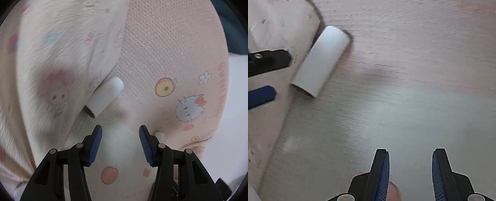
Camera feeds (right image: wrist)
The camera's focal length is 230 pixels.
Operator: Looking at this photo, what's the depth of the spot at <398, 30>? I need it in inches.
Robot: 11.9 in.
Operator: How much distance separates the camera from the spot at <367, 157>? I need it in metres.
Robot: 0.285 m.
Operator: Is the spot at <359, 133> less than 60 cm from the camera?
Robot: Yes.
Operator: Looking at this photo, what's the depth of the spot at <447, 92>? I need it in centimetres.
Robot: 30.9 cm.
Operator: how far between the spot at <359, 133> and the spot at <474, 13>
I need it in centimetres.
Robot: 21.9 cm.
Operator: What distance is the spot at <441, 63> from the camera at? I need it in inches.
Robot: 11.9 in.
